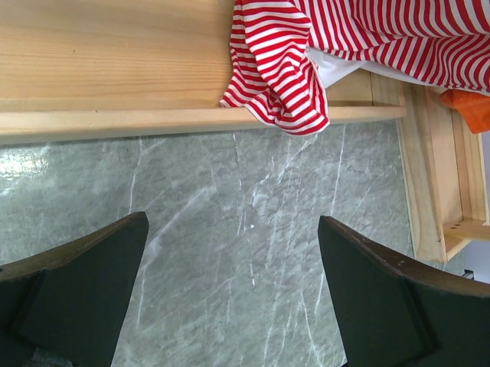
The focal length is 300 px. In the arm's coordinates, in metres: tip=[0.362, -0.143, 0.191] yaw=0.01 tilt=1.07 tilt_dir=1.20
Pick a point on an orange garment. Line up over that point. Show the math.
Orange garment: pixel (472, 105)
Where the gripper would land: (139, 212)
Error right in the image ≈ 0.335 m
Error up in the image ≈ 0.129 m
Image right, in the arm's axes = (cos(yaw), sin(yaw)) = (cos(0.01), sin(0.01)) = (1.000, 0.010)
Image up, in the arm's axes = (-sin(yaw), cos(yaw)) = (-0.010, 1.000)
Move = error right * image right + error up * image up = 0.335 * (1.000, 0.010) + 0.129 * (-0.010, 1.000) = (0.334, 0.132) m
Goal = tip + move = (0.362, -0.143) + (0.334, 0.132) = (0.696, -0.011) m
Length of the move = sqrt(0.334^2 + 0.132^2) = 0.359 m
Lined up to begin with (within 0.02 m)? 0.359 >= 0.02, so no
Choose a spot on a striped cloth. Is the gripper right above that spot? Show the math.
Striped cloth: pixel (432, 56)
Where the gripper would land: (139, 212)
Error right in the image ≈ 0.223 m
Error up in the image ≈ 0.151 m
Image right, in the arm's axes = (cos(yaw), sin(yaw)) = (cos(0.01), sin(0.01)) = (1.000, 0.010)
Image up, in the arm's axes = (-sin(yaw), cos(yaw)) = (-0.010, 1.000)
Move = error right * image right + error up * image up = 0.223 * (1.000, 0.010) + 0.151 * (-0.010, 1.000) = (0.221, 0.153) m
Goal = tip + move = (0.362, -0.143) + (0.221, 0.153) = (0.583, 0.010) m
Length of the move = sqrt(0.221^2 + 0.153^2) = 0.269 m
Lined up (within 0.02 m)? 0.269 >= 0.02, so no
